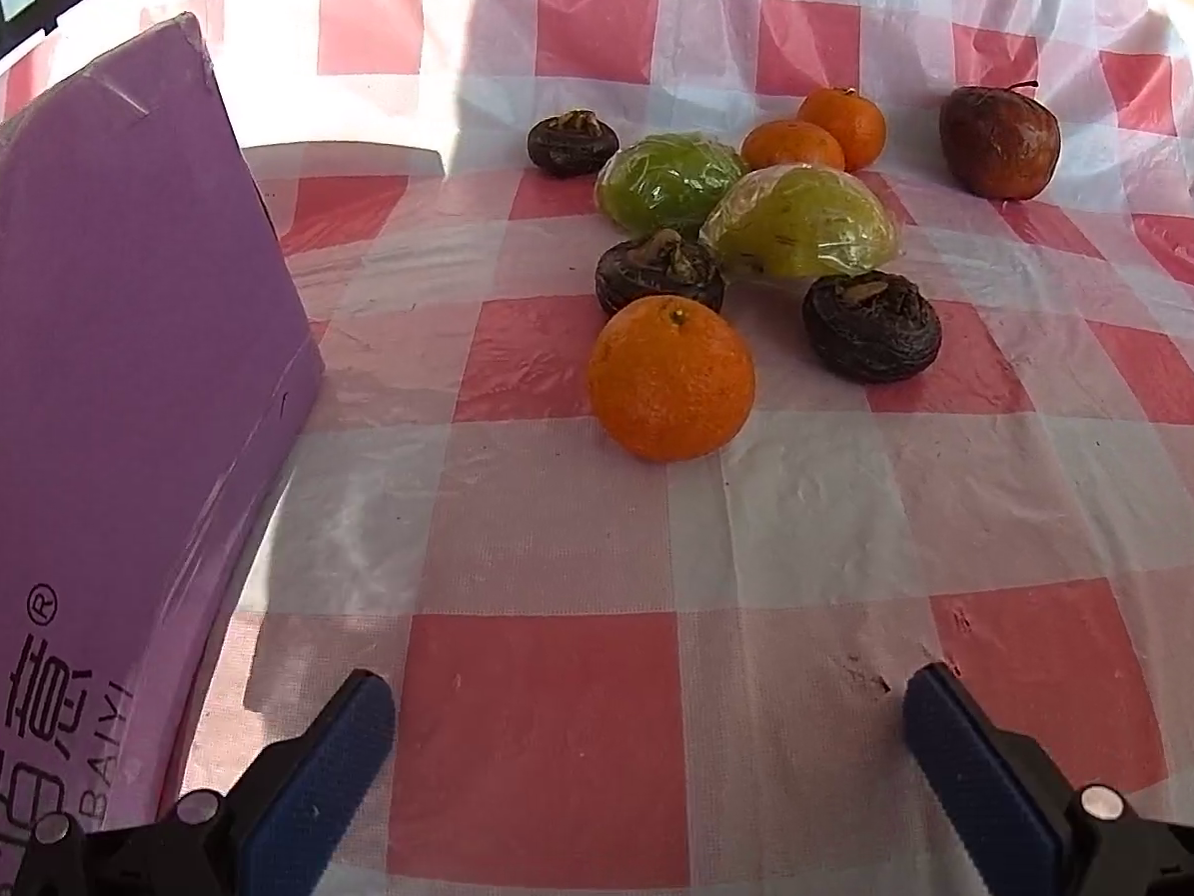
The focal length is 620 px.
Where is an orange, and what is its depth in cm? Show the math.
Position in the image: (671, 385)
Edges: (600, 334), (740, 427)
Apparent span = √((740 − 600)² + (427 − 334)²) = 168 px
Real span ≈ 3.7 cm
Depth = focal length × real span / apparent span = 620 × 3.7 / 168 = 13.7 cm
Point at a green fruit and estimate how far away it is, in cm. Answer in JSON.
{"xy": [665, 182], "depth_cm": 19.3}
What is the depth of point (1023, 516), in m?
0.139
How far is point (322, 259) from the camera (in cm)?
21.5
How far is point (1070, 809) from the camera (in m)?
0.061
